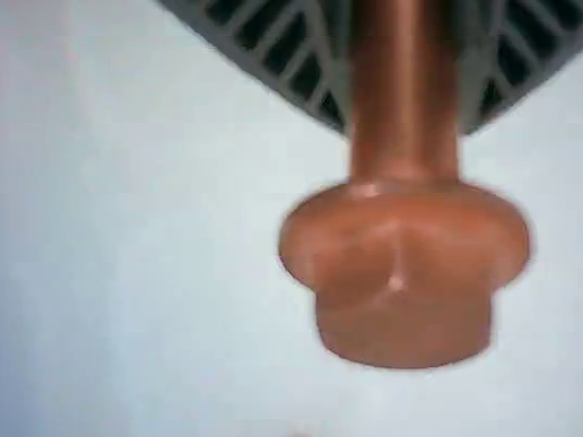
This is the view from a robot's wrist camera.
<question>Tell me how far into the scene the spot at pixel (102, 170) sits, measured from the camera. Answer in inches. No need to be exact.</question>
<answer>10</answer>
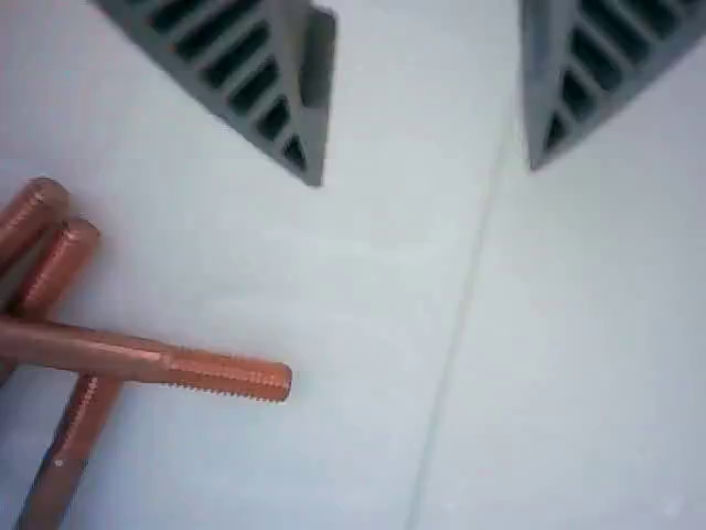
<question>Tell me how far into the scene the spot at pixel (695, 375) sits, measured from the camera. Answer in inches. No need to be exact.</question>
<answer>8</answer>
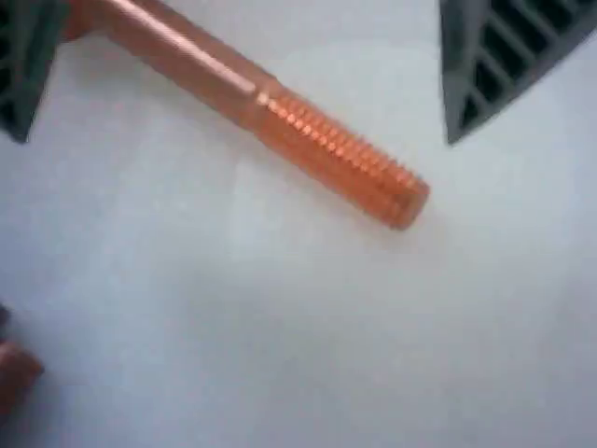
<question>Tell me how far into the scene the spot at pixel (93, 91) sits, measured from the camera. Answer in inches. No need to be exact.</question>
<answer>6</answer>
